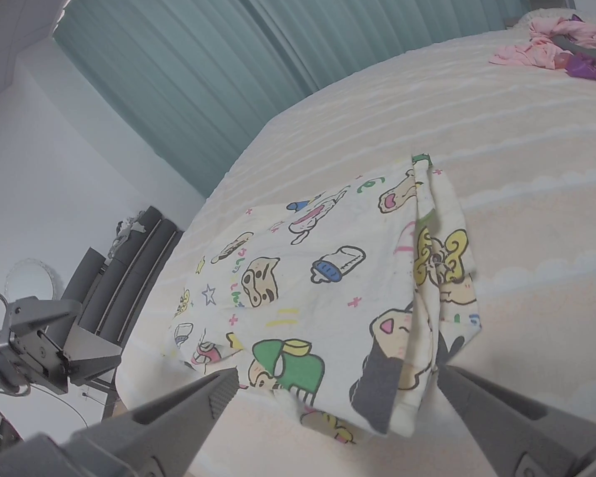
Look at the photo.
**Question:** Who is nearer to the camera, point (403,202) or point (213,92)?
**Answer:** point (403,202)

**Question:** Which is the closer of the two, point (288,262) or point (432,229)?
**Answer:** point (432,229)

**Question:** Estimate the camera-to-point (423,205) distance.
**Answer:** around 11.2 cm

